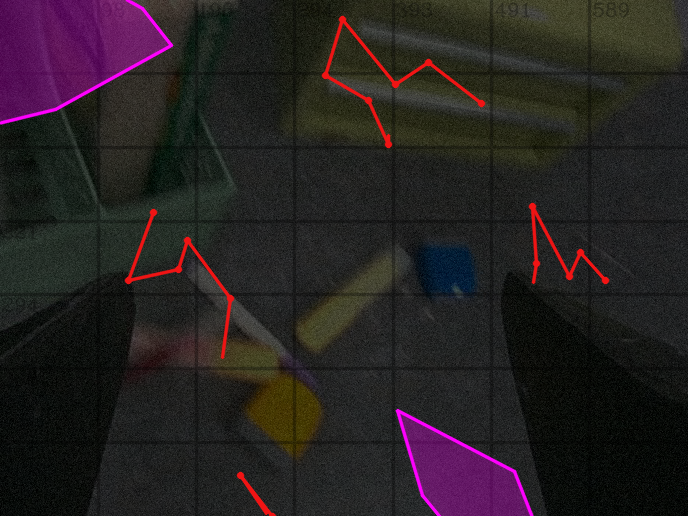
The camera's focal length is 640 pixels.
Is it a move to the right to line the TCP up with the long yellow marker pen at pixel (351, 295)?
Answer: yes
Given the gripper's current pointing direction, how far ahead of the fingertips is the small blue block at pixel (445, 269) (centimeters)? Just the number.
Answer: 20.4
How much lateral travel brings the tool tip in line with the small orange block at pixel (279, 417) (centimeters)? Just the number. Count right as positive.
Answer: -2.7
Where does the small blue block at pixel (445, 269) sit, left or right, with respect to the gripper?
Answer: right
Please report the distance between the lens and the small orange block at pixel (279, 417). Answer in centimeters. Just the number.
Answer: 40.5
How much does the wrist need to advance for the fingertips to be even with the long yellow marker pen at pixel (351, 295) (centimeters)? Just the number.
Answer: 16.9
